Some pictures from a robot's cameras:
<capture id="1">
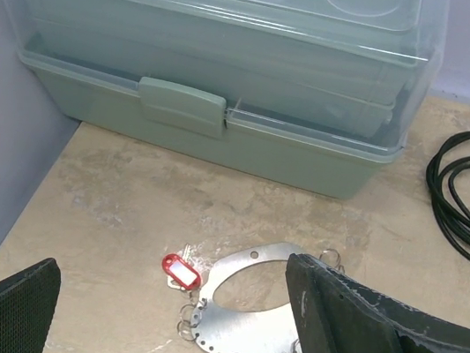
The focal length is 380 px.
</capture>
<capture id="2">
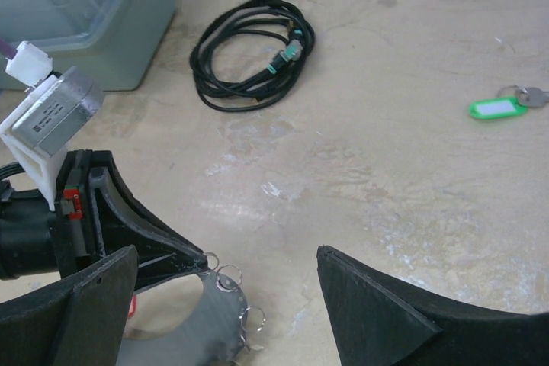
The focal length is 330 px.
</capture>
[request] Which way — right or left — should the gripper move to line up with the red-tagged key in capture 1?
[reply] left
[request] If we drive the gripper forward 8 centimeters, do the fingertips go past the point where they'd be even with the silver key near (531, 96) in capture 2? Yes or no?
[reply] no
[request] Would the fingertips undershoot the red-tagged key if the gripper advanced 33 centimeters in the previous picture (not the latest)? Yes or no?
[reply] no
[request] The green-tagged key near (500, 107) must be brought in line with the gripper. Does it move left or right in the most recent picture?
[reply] left
